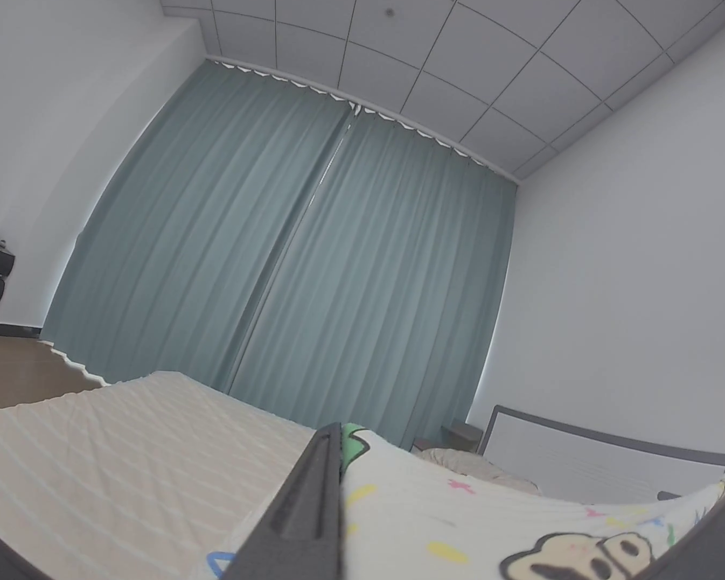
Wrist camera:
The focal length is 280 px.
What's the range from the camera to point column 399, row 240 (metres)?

Approximately 2.07 m

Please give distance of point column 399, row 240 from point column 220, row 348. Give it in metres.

Approximately 1.47 m

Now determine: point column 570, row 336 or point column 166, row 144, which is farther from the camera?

Point column 166, row 144

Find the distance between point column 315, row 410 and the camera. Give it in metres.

Approximately 1.72 m

